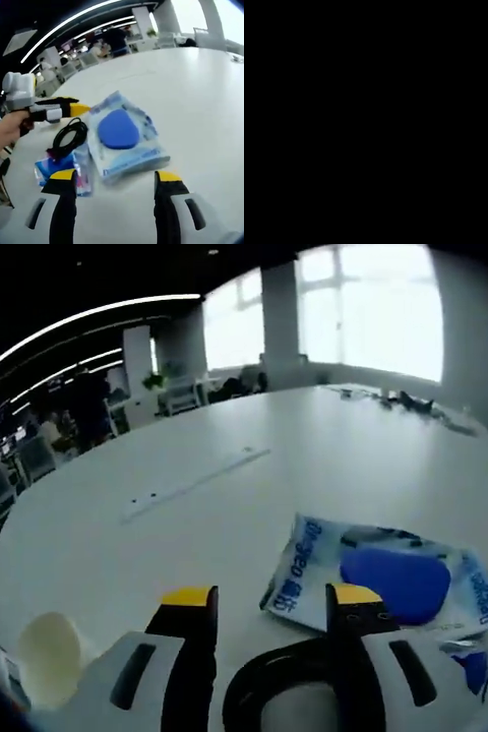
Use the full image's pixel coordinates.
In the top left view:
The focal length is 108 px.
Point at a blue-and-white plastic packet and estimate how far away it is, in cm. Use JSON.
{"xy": [128, 163], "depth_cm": 14.0}
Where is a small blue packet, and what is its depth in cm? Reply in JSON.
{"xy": [57, 168], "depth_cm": 18.2}
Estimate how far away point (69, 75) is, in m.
2.614
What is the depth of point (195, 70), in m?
0.300
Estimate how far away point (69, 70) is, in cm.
253.7
